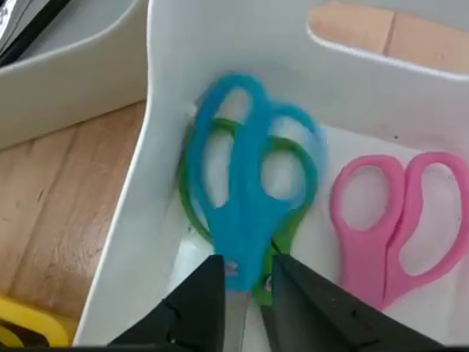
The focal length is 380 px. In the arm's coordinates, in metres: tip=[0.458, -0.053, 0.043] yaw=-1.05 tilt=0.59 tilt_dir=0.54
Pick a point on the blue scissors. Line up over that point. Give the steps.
Blue scissors: pixel (243, 222)
Spot straight below the gripper: (246, 279)
Gap right in the image ≈ -0.001 m
Gap up in the image ≈ 0.021 m
Image right, in the arm's axes = (cos(yaw), sin(yaw)) = (cos(-1.05), sin(-1.05)) = (0.498, -0.867)
Image up, in the arm's axes = (-sin(yaw), cos(yaw)) = (0.867, 0.498)
Move = gap right * image right + gap up * image up = -0.001 * (0.498, -0.867) + 0.021 * (0.867, 0.498) = (0.018, 0.011) m
Goal = tip + move = (0.458, -0.053) + (0.018, 0.011) = (0.476, -0.042) m
Distance to move = sqrt(0.018^2 + 0.011^2) = 0.021 m
Lined up to begin with (within 0.02 m)? 0.021 >= 0.02, so no
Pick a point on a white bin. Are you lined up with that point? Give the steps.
White bin: pixel (394, 107)
Spot straight below the gripper: (246, 279)
Gap right in the image ≈ 0.055 m
Gap up in the image ≈ 0.060 m
Image right, in the arm's axes = (cos(yaw), sin(yaw)) = (cos(-1.05), sin(-1.05)) = (0.498, -0.867)
Image up, in the arm's axes = (-sin(yaw), cos(yaw)) = (0.867, 0.498)
Move = gap right * image right + gap up * image up = 0.055 * (0.498, -0.867) + 0.060 * (0.867, 0.498) = (0.079, -0.018) m
Goal = tip + move = (0.458, -0.053) + (0.079, -0.018) = (0.537, -0.071) m
Distance to move = sqrt(0.079^2 + (-0.018)^2) = 0.081 m
Lined up (within 0.02 m)? 0.081 >= 0.02, so no
